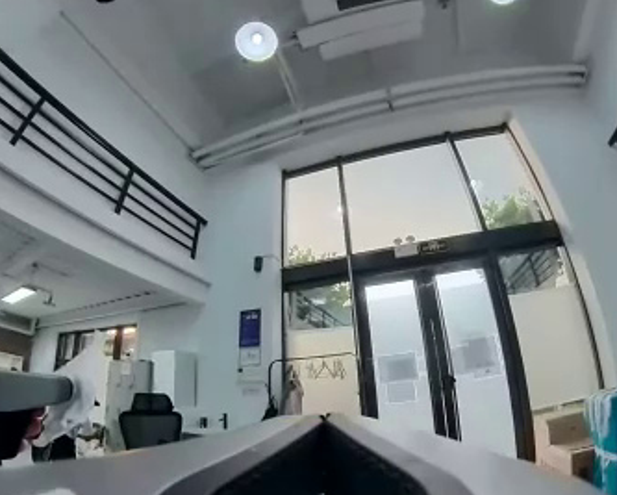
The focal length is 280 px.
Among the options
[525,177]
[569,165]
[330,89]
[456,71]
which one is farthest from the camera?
[330,89]

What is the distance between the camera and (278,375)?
2815 millimetres

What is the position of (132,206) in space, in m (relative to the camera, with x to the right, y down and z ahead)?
(-1.983, -0.489, 2.916)

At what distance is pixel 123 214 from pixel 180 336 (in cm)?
165.0

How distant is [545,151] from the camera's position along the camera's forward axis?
260.3 centimetres

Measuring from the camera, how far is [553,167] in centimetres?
249.6

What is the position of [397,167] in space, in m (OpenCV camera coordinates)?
(1.182, -1.090, 3.626)

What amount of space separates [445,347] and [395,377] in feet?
1.934

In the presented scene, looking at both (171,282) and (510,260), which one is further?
(171,282)

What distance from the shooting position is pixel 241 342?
9.856 ft

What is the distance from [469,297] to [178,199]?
3.701 meters

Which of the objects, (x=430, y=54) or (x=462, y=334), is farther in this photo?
(x=430, y=54)

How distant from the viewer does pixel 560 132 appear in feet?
8.536

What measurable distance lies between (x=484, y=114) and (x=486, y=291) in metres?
2.392

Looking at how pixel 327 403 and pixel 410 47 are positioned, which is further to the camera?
pixel 410 47

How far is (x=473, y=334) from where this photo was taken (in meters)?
2.429

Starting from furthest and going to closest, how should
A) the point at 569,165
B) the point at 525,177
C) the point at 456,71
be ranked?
the point at 456,71 > the point at 525,177 > the point at 569,165

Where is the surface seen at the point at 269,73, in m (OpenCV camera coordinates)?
(-0.595, -2.592, 3.869)

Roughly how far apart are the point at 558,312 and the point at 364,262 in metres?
2.172

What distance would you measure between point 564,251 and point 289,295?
10.574 ft

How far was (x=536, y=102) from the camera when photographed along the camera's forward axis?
2.890 metres

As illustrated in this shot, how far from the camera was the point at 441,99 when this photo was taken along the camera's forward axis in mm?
3262

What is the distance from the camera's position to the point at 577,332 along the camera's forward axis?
2.002m
